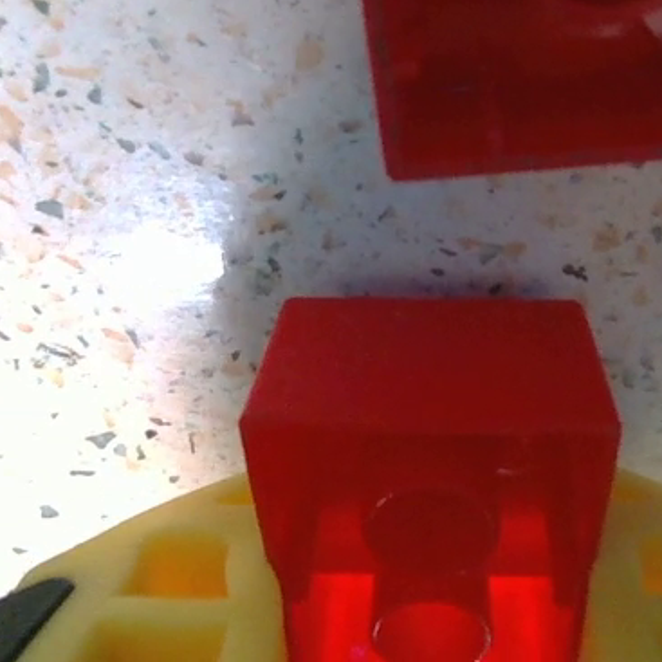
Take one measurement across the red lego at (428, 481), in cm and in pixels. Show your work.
Physical size ≈ 3.1 cm
Endpoints: (251, 481), (610, 481)
Apparent size = 610 − 251 = 359 px
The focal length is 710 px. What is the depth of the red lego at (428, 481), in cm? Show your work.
Depth = focal length × physical size / apparent size = 710 × 3.1 / 359 = 6.1 cm
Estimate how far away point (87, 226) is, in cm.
7.9
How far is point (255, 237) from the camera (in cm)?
7.8
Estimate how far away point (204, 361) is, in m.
0.086
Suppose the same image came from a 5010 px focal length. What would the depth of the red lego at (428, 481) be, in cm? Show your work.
Depth = focal length × physical size / apparent size = 5010 × 3.1 / 359 = 43.3 cm
